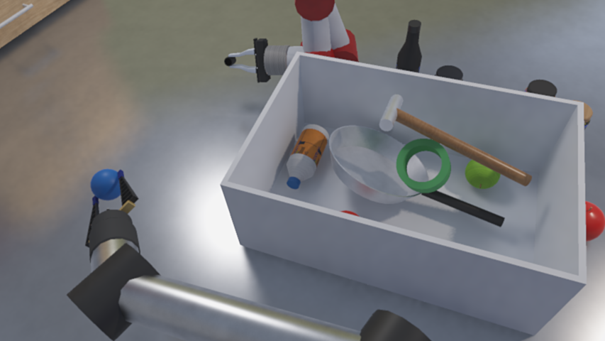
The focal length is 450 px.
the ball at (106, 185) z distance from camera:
78 cm.
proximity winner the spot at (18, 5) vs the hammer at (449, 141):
The hammer at (449, 141).
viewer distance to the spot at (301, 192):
106 cm.
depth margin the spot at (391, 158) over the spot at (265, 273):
16 cm.
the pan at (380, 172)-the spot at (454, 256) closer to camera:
The spot at (454, 256).
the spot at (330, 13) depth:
105 cm.
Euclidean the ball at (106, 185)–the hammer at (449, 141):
65 cm.
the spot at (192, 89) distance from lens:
132 cm.
